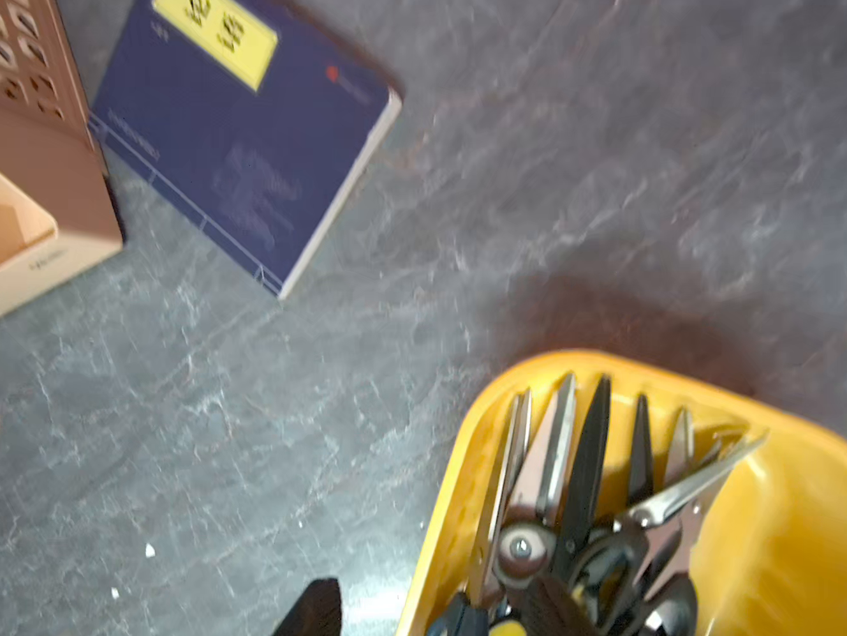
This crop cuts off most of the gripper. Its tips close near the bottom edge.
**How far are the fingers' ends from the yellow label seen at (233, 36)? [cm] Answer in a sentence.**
The gap is 30.6 cm.

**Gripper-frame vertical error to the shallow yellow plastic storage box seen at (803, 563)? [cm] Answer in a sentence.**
It's 7.4 cm down in the gripper's frame.

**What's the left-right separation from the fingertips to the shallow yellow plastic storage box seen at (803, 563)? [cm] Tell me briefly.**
Close to 16.8 cm right.

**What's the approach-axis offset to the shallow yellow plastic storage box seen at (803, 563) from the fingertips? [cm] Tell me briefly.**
7.4 cm forward.

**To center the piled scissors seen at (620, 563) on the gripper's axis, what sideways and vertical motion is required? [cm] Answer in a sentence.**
It's 9.2 cm right and 8.6 cm down.

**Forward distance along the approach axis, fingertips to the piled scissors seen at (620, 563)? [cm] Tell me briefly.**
Approximately 8.4 cm.

